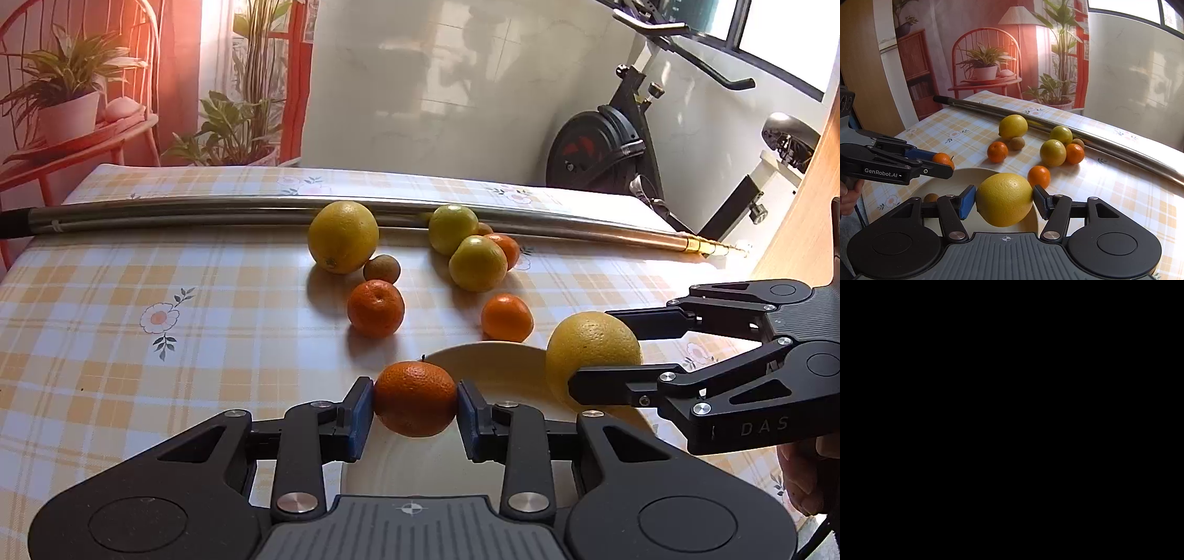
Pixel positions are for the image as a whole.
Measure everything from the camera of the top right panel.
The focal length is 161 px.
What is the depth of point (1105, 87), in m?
1.04
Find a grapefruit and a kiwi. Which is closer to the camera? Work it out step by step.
Grapefruit: pixel (1004, 199), depth ≈ 12.6 cm
Kiwi: pixel (931, 197), depth ≈ 21.6 cm
Depths: 12.6 < 21.6
Closer to the camera: grapefruit
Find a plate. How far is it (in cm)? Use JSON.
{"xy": [960, 181], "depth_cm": 25.5}
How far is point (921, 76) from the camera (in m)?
0.83
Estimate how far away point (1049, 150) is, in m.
0.26
